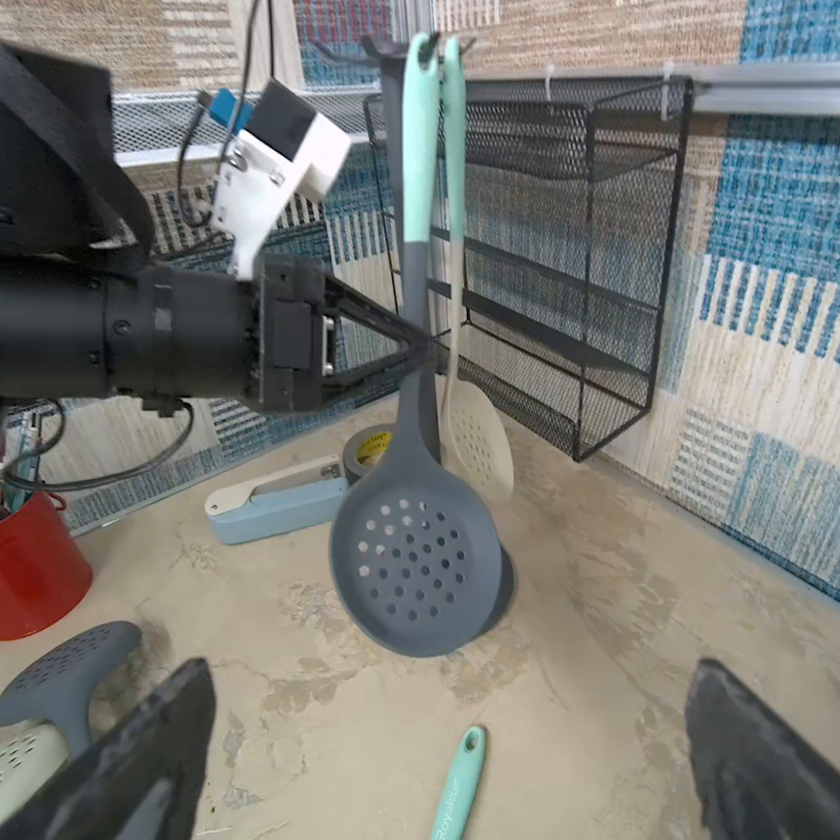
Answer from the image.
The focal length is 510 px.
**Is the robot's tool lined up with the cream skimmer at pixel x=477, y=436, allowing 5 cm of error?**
Nope.

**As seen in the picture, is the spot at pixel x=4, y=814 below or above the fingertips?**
In the picture, the spot at pixel x=4, y=814 is below the fingertips.

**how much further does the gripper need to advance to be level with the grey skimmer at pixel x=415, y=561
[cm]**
About 19.1 cm, forward only.

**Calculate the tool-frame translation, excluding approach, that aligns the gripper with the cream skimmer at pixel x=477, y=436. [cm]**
It's 1.6 cm right and 11.3 cm down.

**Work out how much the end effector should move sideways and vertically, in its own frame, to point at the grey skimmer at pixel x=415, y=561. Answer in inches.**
Go 1.0 in left and 5.7 in down.

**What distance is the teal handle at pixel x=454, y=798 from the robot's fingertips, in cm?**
I estimate 31.2 cm.

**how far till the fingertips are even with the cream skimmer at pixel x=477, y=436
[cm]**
That'd be 29.0 cm.

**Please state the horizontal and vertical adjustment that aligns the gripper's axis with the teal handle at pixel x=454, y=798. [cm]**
Go 0.1 cm left and 28.2 cm down.

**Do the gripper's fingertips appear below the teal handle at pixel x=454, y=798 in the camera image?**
Nope.

